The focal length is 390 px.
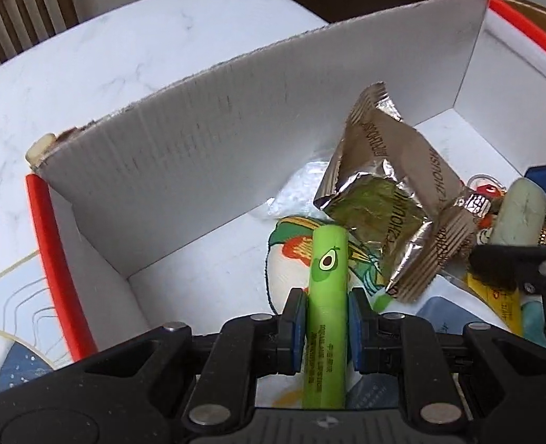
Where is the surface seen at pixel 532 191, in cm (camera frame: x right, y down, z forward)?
(12.7, -1.4, 16.4)

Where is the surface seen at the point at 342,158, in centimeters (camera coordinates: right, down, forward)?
(2.9, -2.7, 16.4)

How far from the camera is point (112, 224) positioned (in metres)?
0.190

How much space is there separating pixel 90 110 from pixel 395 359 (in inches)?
12.65

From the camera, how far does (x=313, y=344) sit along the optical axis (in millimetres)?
154

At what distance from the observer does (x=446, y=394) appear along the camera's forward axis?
64mm

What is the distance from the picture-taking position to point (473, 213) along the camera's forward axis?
196 mm

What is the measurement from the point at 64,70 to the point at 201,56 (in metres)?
0.156

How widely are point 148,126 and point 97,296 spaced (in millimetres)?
74

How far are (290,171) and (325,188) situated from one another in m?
0.081

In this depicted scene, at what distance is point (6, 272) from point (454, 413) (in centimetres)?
29.4

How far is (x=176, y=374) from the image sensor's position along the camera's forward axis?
3.34 inches

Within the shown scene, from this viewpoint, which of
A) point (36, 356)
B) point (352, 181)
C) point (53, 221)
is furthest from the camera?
point (36, 356)

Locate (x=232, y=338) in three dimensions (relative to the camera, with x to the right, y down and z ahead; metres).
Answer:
(-0.011, 0.029, 0.097)

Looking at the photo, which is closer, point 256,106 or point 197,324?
point 256,106

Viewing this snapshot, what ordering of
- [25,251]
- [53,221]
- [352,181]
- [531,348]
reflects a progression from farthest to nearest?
[25,251]
[352,181]
[53,221]
[531,348]

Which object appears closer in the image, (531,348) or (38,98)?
(531,348)

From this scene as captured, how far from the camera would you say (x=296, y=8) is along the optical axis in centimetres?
37.5

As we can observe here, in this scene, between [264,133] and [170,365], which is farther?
[264,133]

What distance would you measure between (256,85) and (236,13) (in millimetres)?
254

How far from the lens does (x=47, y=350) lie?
0.212m

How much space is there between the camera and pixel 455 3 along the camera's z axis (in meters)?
0.191

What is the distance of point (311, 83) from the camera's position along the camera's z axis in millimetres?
193
